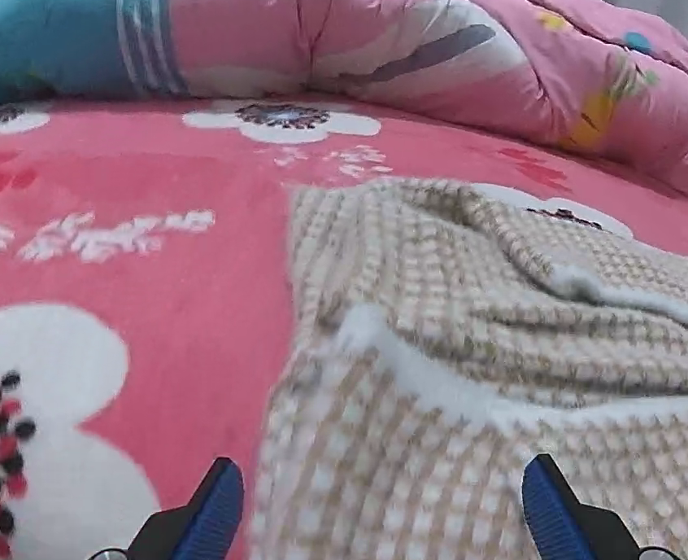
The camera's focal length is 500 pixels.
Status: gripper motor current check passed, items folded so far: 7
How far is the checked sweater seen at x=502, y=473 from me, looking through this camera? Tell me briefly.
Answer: That's 17.7 centimetres.
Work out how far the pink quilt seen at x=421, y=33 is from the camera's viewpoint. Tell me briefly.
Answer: Estimated at 66.7 centimetres.
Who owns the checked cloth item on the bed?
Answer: The photo doesn't show who owns it, so I can't tell.
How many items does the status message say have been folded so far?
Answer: 7 items
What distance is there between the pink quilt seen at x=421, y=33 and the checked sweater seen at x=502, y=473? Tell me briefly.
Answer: 65.9 centimetres or so.
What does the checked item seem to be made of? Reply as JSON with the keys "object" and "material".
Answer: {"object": "checked item", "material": "soft fabric"}
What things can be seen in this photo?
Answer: A checked beige and white cloth item lies on a pink flowered bed cover, with a rolled or bunched quilt behind it and two gripper fingers at the bottom edge.
